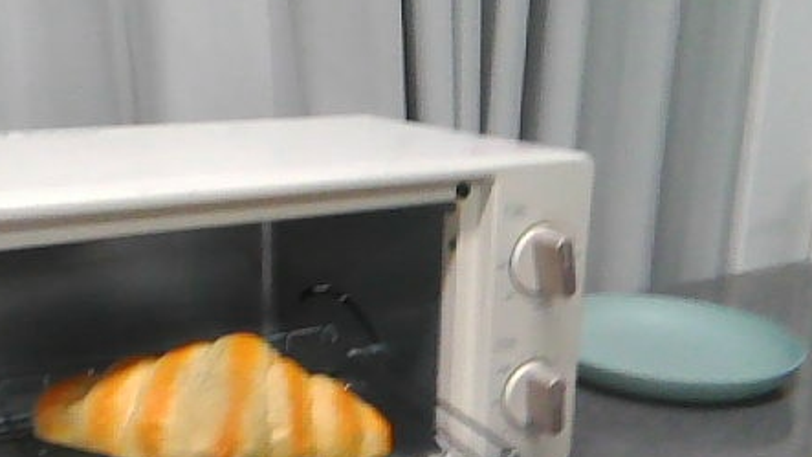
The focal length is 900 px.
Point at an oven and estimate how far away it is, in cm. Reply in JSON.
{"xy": [296, 213], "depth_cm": 38.0}
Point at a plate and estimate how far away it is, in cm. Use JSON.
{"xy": [662, 347], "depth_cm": 73.1}
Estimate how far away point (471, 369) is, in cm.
44.8
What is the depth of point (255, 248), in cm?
59.2
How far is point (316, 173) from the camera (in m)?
0.385
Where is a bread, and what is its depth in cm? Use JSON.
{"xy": [206, 406], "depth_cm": 37.7}
